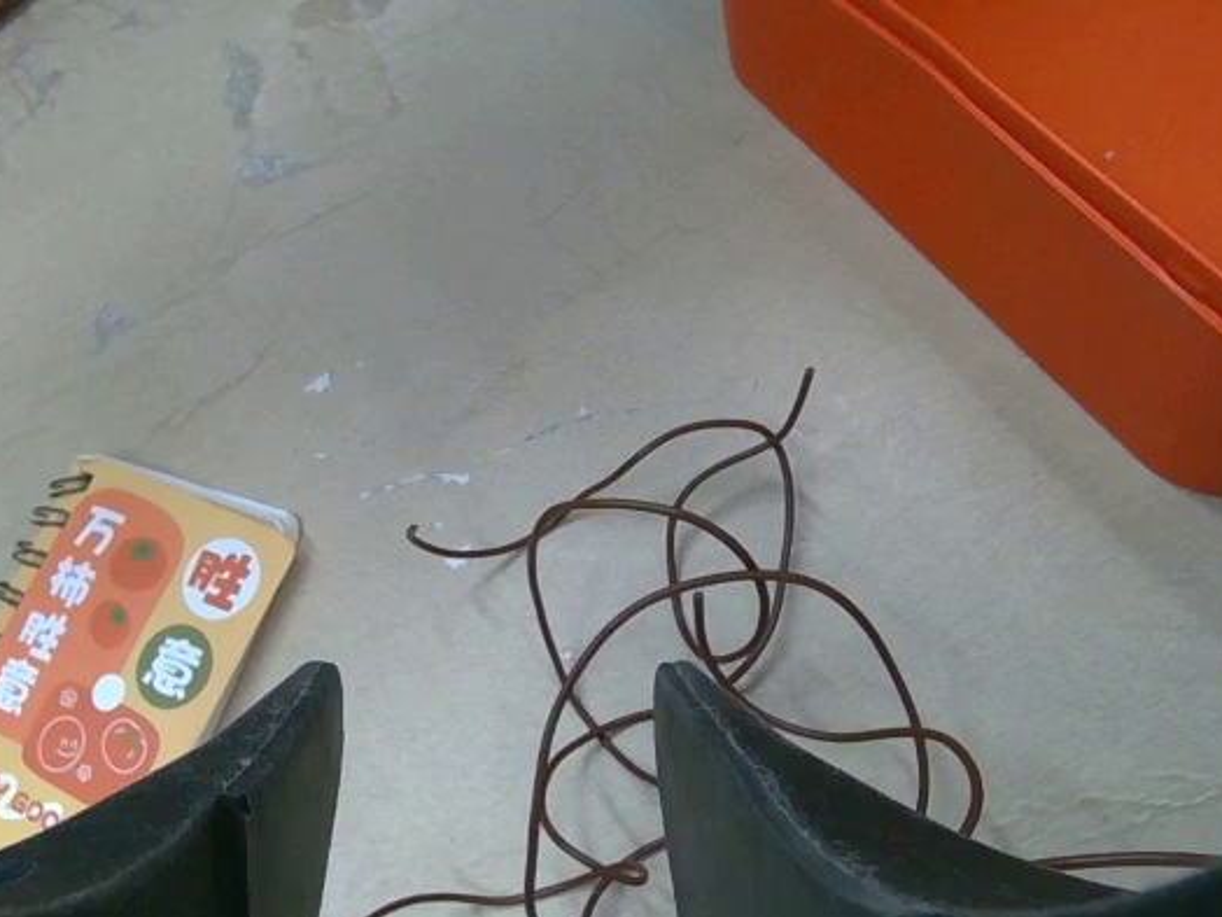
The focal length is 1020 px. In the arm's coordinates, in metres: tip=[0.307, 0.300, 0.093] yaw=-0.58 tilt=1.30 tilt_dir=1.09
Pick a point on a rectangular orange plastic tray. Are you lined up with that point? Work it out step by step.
Rectangular orange plastic tray: pixel (1169, 169)
Going straight down, the gripper lands at: (620, 781)
Offset right in the picture: about 0.132 m
Offset up in the picture: about 0.127 m
Picture right, in the arm's axes = (cos(yaw), sin(yaw)) = (cos(-0.58), sin(-0.58)) = (0.836, -0.548)
Picture up, in the arm's axes = (-sin(yaw), cos(yaw)) = (0.548, 0.836)
Move = offset right * picture right + offset up * picture up = 0.132 * (0.836, -0.548) + 0.127 * (0.548, 0.836) = (0.180, 0.034) m
Goal = tip + move = (0.307, 0.300) + (0.180, 0.034) = (0.487, 0.334) m
Length of the move = sqrt(0.180^2 + 0.034^2) = 0.183 m
Lined up (within 0.02 m)? 0.183 >= 0.02, so no
